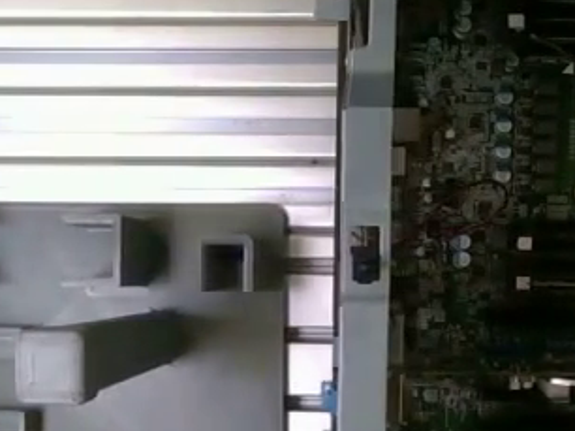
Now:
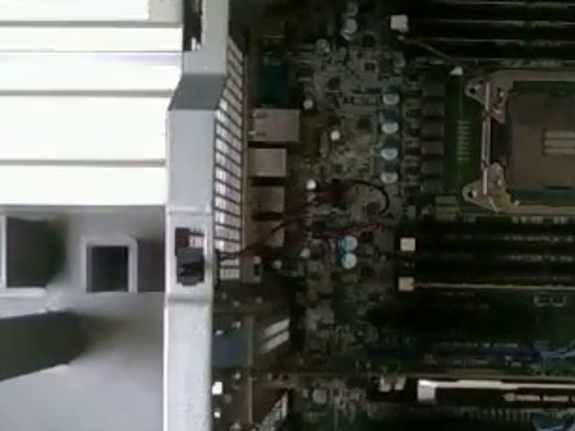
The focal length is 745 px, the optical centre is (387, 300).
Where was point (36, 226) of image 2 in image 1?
[144, 225]
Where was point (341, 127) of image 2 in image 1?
[453, 125]
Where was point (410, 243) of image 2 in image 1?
[527, 242]
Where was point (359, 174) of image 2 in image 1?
[471, 172]
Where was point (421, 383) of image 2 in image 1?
[554, 381]
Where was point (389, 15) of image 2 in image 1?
[505, 14]
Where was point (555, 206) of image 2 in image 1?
out of view
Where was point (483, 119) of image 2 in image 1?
out of view
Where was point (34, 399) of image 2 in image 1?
[138, 399]
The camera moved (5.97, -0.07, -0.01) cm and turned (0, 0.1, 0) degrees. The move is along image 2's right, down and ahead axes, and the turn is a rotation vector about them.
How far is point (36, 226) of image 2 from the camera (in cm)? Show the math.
Match in image 1: (144, 225)
Lens distortion: small
With the camera's turn undone = (144, 225) rotated by (0, -0.1, 0) degrees = (143, 225)
Shift in x = 143 − 36 = 107 px
Pixels from centre = 143 − 387 = -244 px
Depth = (focal length × move right − pixels from centre × move ahead) ÷ shift = (745 × 5.97 − (-244) × (-0.01)) ÷ 107 = (4447.65 − 2.44) ÷ 107 = 4445.21 ÷ 107 = 41.5 cm
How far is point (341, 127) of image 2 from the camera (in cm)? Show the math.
Match in image 1: (453, 125)
Lens distortion: small
With the camera's turn undone = (453, 125) rotated by (0, -0.1, 0) degrees = (452, 125)
Shift in x = 452 − 341 = 111 px
Pixels from centre = 452 − 387 = 65 px
Depth = (focal length × move right − pixels from centre × move ahead) ÷ shift = (745 × 5.97 − 65 × (-0.01)) ÷ 111 = (4447.65 − (-0.65)) ÷ 111 = 4448.3 ÷ 111 = 40.1 cm
